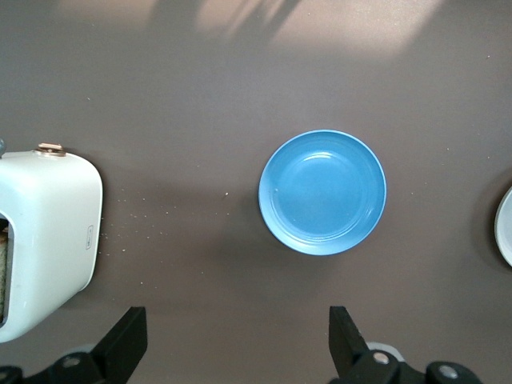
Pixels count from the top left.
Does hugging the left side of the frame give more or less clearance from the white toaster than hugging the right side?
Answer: less
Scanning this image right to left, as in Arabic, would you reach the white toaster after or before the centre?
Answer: after
